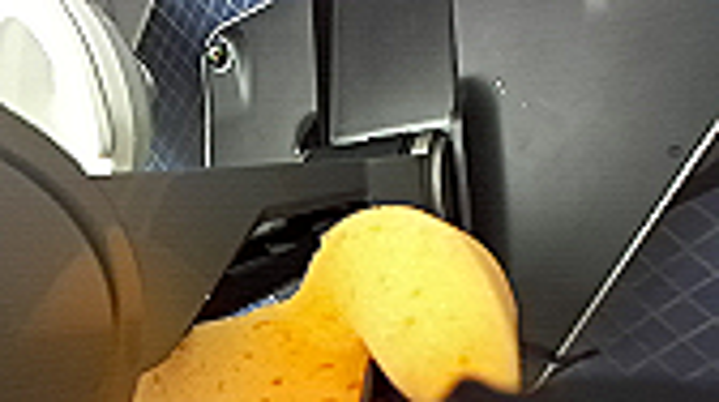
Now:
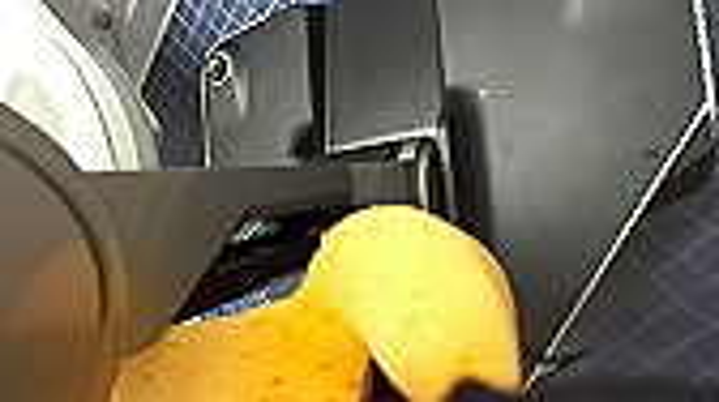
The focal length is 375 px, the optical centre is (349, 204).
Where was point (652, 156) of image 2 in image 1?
[677, 151]
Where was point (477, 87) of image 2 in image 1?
[493, 78]
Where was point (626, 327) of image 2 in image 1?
[630, 321]
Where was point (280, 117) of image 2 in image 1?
[285, 107]
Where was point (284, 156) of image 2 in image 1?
[289, 148]
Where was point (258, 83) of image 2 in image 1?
[262, 71]
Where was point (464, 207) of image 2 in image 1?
[477, 203]
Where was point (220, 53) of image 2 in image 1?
[220, 39]
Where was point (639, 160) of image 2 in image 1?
[662, 156]
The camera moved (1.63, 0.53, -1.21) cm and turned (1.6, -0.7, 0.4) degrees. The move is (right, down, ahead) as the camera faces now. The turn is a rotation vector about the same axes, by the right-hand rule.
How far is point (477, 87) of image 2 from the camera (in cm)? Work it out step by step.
In image 1: (493, 78)
Lens distortion: small
Corrected for the turn = (493, 78) rotated by (-1.6, 0.7, -0.4) degrees = (496, 88)
Shift in x = 496 - 477 = 19 px
Pixels from centre = 496 - 349 = 147 px
Depth = (focal length × move right - pixels from centre × move ahead) / shift = (375 × 1.63 - 147 × (-1.21)) / 19 = (611.25 - (-177.87)) / 19 = 789.12 / 19 = 41.5 cm
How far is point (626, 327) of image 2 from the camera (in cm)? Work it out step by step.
In image 1: (630, 321)
Lens distortion: small
Corrected for the turn = (630, 321) rotated by (-1.6, 0.7, -0.4) degrees = (641, 332)
Shift in x = 641 - 626 = 15 px
Pixels from centre = 641 - 349 = 292 px
Depth = (focal length × move right - pixels from centre × move ahead) / shift = (375 × 1.63 - 292 × (-1.21)) / 15 = (611.25 - (-353.32)) / 15 = 964.57 / 15 = 64.3 cm
